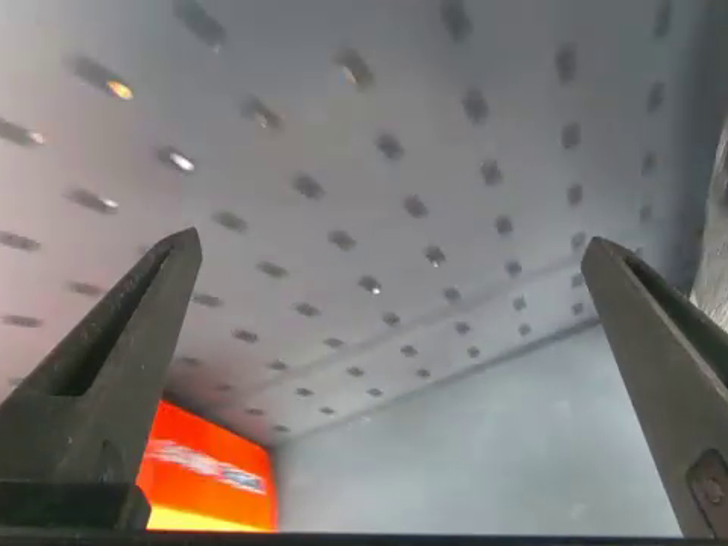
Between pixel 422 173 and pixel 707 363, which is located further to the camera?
pixel 422 173

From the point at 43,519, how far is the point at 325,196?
108 mm

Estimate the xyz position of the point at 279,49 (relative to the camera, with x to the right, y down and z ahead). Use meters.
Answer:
(-0.019, -0.051, 0.113)

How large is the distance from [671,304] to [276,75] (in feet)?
0.325

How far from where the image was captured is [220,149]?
0.422 feet

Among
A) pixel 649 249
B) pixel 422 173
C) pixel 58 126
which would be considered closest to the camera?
pixel 58 126

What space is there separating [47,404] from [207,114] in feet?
0.247

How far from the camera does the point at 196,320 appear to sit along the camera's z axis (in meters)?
0.178

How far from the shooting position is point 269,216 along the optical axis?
0.491 feet

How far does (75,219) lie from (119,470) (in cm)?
7.9

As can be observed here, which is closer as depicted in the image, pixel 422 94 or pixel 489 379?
pixel 422 94

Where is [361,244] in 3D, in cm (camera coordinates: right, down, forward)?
(-0.1, -0.9, 16.9)

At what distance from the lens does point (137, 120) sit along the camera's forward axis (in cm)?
11.8

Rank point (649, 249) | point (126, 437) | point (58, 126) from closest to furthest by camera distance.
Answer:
point (126, 437)
point (58, 126)
point (649, 249)

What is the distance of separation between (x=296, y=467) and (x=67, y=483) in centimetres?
20.0

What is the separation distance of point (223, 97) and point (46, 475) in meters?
0.088

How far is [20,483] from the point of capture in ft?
0.205

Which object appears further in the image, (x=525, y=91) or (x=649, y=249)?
(x=649, y=249)

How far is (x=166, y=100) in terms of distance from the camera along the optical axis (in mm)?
115

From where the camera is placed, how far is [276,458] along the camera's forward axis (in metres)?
0.257

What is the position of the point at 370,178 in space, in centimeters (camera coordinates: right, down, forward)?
(0.2, -2.8, 14.8)

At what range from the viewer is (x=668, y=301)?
0.101m

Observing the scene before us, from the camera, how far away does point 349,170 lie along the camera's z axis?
14.4 cm
